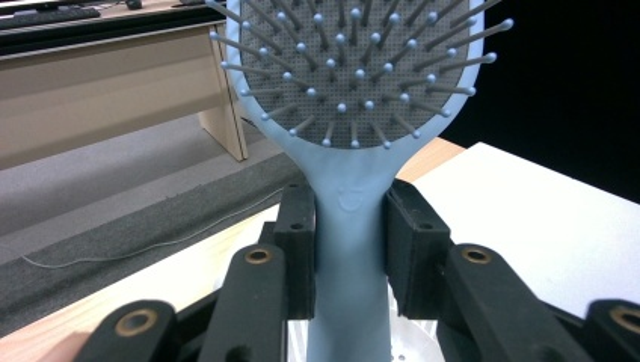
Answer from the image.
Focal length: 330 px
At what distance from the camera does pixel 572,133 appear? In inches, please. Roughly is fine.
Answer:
Approximately 29 in.
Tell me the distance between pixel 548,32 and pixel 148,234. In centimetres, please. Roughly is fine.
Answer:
Approximately 147 cm.
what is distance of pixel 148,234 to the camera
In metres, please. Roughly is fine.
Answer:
Approximately 1.35 m.
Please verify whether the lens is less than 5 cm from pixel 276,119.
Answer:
No.
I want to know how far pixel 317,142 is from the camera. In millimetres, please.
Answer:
Approximately 88 mm.
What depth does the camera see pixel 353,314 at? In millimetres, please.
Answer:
Approximately 96 mm.
